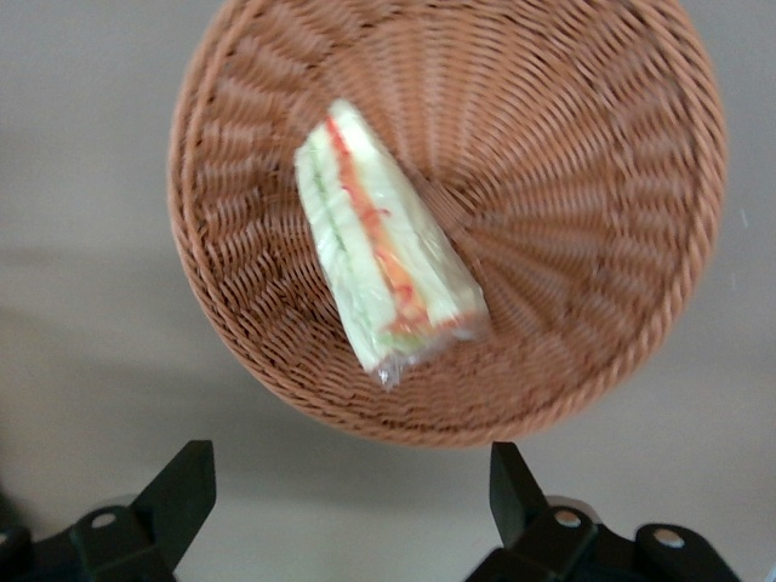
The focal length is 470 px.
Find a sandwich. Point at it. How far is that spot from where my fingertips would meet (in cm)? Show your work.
Where the fingertips would meet: pixel (356, 448), depth ≈ 16.3 cm
Sandwich: pixel (383, 274), depth ≈ 20.5 cm
Forward = object depth − fingertip depth = 20.5 − 16.3 = 4.2 cm
Right of the fingertips ≈ 0.9 cm
Down from the fingertips ≈ -6.2 cm
Straight-line distance = √(forward² + right² + down²) = √(4.2² + 0.9² + (-6.2)²) = 7.5 cm
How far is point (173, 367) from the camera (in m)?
0.36
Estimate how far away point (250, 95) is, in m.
0.25
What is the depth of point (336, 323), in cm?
32.6
